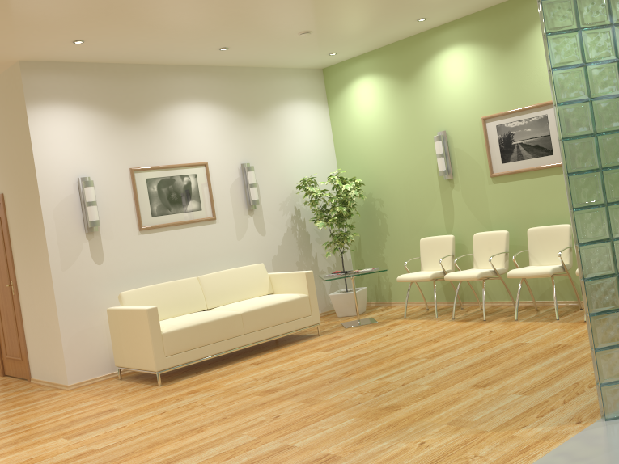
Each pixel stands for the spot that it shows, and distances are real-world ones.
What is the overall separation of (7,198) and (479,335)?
5252 millimetres

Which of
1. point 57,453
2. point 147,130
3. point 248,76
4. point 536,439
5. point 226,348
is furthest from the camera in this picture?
point 248,76

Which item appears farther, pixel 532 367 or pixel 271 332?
pixel 271 332

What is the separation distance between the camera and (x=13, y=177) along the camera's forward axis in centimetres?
784

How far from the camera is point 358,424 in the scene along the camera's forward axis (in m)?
4.69

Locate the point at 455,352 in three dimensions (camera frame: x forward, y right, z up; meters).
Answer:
(6.27, 1.28, -1.05)

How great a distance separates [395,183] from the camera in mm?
9202

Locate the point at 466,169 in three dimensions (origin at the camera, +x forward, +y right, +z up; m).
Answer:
(8.31, 1.84, 0.74)

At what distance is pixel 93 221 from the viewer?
7.54 m

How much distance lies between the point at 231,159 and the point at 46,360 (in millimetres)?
3071

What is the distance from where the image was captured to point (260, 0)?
6.39 metres

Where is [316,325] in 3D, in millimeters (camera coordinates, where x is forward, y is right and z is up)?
(8174, 86, -1055)

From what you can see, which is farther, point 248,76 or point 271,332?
point 248,76

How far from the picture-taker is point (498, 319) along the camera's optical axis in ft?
24.3

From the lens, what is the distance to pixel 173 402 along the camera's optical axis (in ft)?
20.1

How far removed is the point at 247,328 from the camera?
24.8 feet

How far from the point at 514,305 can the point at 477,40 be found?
2993 millimetres

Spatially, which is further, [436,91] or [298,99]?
[298,99]

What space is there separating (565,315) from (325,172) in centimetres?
398

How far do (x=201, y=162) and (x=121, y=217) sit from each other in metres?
1.21

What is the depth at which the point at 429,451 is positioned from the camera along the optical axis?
400cm

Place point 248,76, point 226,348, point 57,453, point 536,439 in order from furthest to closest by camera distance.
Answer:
point 248,76, point 226,348, point 57,453, point 536,439

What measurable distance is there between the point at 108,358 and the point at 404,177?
4103 millimetres
